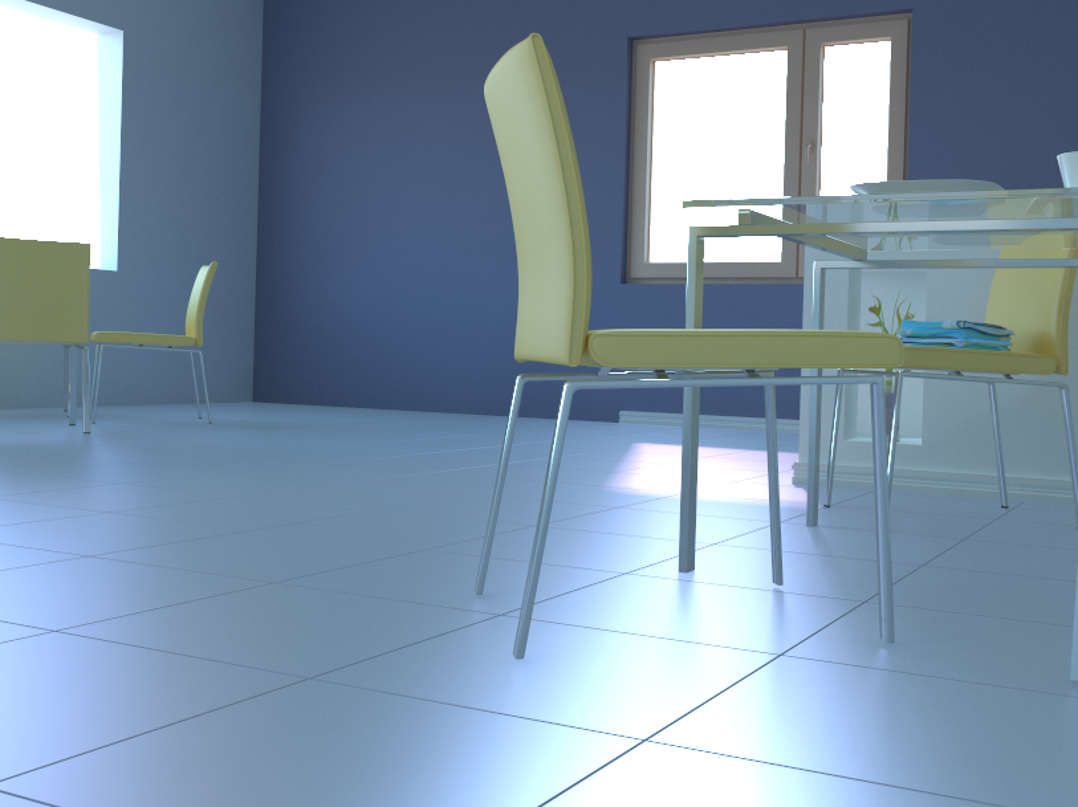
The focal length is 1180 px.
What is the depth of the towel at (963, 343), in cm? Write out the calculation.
Endpoints: (902, 342), (1012, 345)
True span ≈ 24.5 cm
Span in pixels = √((1012 − 902)² + (345 − 342)²) = 110 px
Depth = focal length × true span ÷ span in pixels = 1180 × 24.5 ÷ 110 = 262.8 cm
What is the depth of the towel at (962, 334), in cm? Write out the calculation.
Endpoints: (897, 333), (1010, 335)
True span ≈ 25.4 cm
Span in pixels = √((1010 − 897)² + (335 − 333)²) = 113 px
Depth = focal length × true span ÷ span in pixels = 1180 × 25.4 ÷ 113 = 265.2 cm
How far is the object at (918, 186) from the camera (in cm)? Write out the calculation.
Endpoints: (851, 188), (996, 184)
True span ≈ 22.4 cm
Span in pixels = √((996 − 851)² + (188 − 184)²) = 145 px
Depth = focal length × true span ÷ span in pixels = 1180 × 22.4 ÷ 145 = 182.3 cm
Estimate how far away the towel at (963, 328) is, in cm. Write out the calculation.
Endpoints: (900, 328), (1012, 331)
True span ≈ 25.1 cm
Span in pixels = √((1012 − 900)² + (331 − 328)²) = 112 px
Depth = focal length × true span ÷ span in pixels = 1180 × 25.1 ÷ 112 = 264.4 cm
